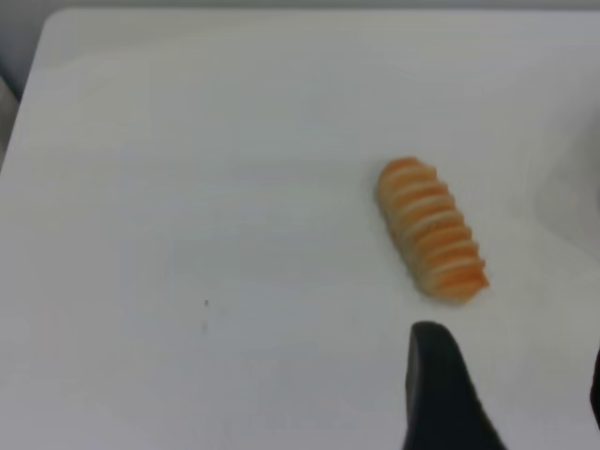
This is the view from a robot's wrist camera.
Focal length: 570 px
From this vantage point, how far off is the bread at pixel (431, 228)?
Close to 50.5 cm.
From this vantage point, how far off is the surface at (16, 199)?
Close to 54.8 cm.
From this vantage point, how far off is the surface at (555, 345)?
Close to 49.6 cm.
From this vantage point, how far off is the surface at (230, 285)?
Close to 51.3 cm.
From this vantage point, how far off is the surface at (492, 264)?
Close to 53.0 cm.
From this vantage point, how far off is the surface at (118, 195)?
Close to 55.3 cm.
